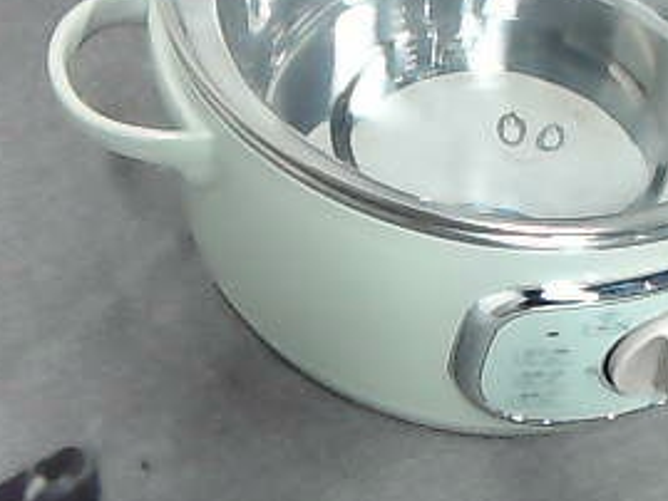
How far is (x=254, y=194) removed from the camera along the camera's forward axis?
34.5cm

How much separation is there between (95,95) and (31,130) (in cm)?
3.2

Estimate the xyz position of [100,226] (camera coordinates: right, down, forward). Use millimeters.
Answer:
(-94, -10, 488)

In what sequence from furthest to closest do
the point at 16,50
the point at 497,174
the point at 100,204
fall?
the point at 16,50 → the point at 100,204 → the point at 497,174

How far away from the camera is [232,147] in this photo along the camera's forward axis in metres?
0.339

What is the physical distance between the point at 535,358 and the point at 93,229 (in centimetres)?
22.2

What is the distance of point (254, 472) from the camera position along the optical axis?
420mm

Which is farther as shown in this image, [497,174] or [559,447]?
[497,174]

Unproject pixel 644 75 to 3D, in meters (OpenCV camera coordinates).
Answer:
(0.134, -0.076, 0.476)

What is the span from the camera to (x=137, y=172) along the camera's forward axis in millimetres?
504

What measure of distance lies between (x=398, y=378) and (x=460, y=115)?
14.2 cm

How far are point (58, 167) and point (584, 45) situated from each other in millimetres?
232

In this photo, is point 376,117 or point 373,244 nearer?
point 373,244

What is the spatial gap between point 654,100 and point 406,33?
0.364ft

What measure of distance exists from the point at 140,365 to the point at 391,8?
0.175m

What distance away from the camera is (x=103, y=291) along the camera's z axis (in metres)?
0.469

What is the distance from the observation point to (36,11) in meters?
0.562

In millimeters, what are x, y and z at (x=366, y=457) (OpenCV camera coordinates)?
(12, 76, 421)

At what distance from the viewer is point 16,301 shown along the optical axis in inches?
18.45

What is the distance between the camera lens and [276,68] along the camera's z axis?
0.446m

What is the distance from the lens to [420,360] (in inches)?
14.08

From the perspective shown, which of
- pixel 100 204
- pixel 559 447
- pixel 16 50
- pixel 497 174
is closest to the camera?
pixel 559 447

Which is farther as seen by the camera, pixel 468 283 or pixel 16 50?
pixel 16 50
